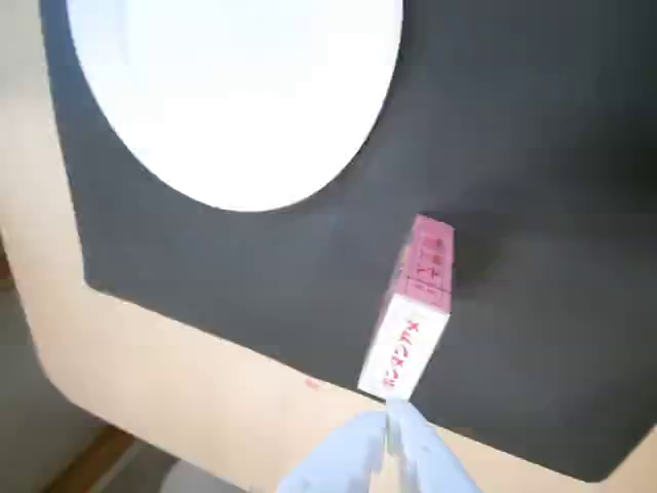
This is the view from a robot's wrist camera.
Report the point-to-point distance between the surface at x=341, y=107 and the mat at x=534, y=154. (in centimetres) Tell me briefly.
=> Approximately 8.1 centimeters.
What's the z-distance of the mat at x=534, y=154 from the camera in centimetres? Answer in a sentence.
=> That's 21.8 centimeters.
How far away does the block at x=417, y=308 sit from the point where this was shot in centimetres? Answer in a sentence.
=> I'd estimate 12.6 centimeters.
